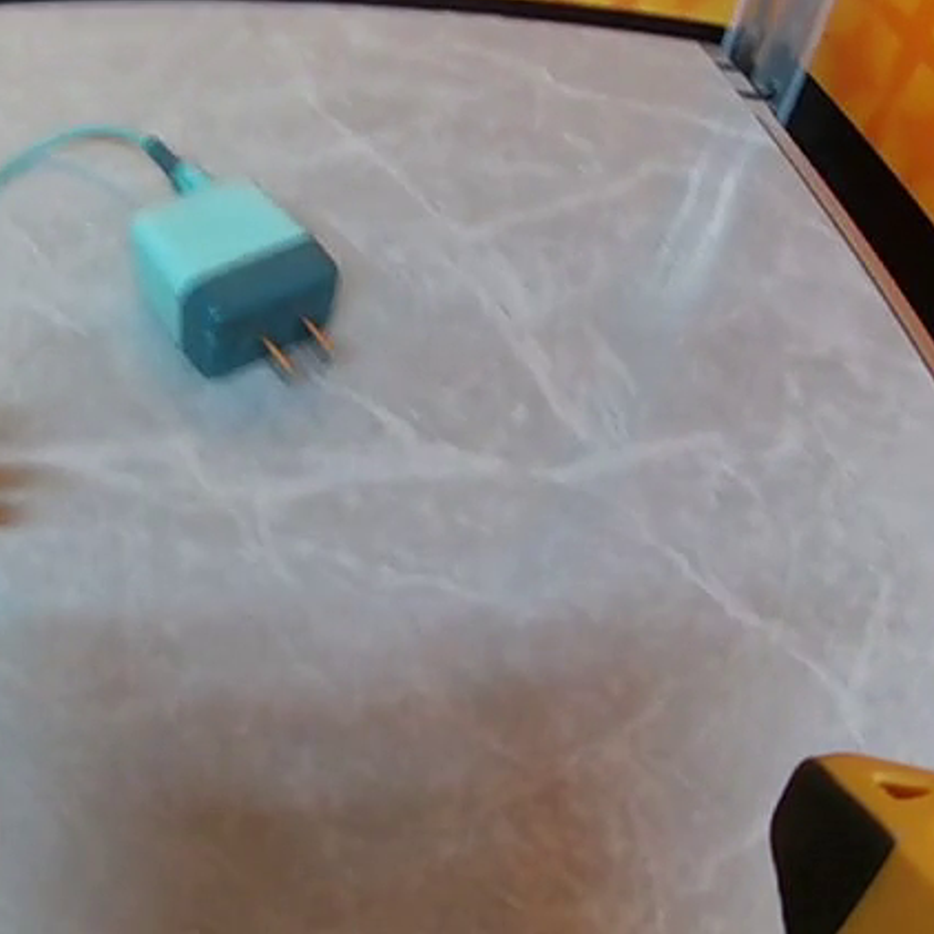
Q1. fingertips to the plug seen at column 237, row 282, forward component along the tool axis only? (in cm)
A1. 13.5 cm

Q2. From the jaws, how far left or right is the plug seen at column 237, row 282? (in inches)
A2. left by 1.4 in

